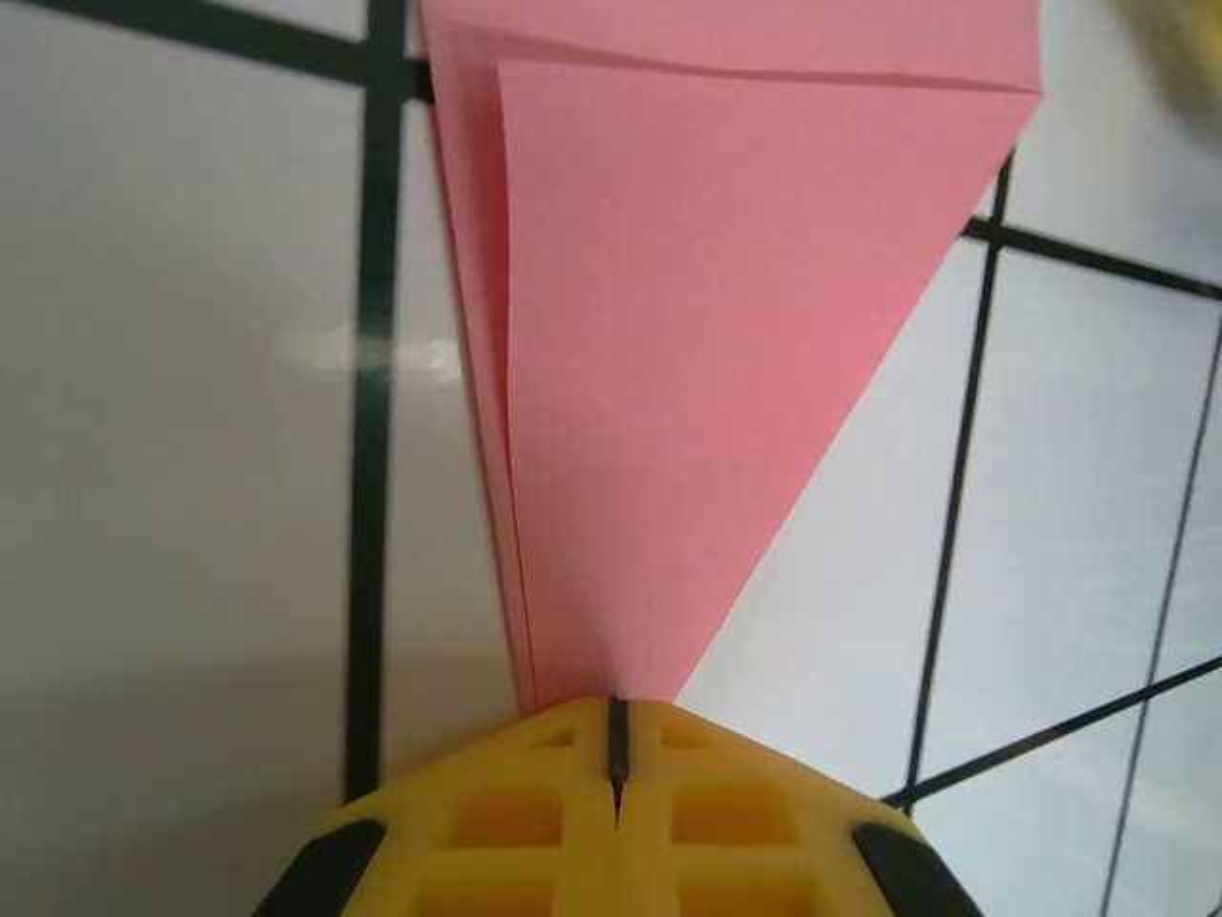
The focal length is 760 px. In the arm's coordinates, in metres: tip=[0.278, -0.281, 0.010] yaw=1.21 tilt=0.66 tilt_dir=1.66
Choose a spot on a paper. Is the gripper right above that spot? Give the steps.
Paper: pixel (711, 205)
Where the gripper would land: (605, 727)
Error right in the picture ≈ 0.013 m
Error up in the picture ≈ 0.064 m
Picture right, in the arm's axes = (cos(yaw), sin(yaw)) = (cos(1.21), sin(1.21)) = (0.353, 0.936)
Picture up, in the arm's axes = (-sin(yaw), cos(yaw)) = (-0.936, 0.353)
Move = error right × picture right + error up × picture up = 0.013 × (0.353, 0.936) + 0.064 × (-0.936, 0.353) = (-0.055, 0.035) m
New position = tip + move = (0.278, -0.281) + (-0.055, 0.035) = (0.223, -0.246) m
Distance to move = √((-0.055)² + 0.035²) = 0.065 m
Lined up (within 0.02 m)? 0.065 ≥ 0.02, so no
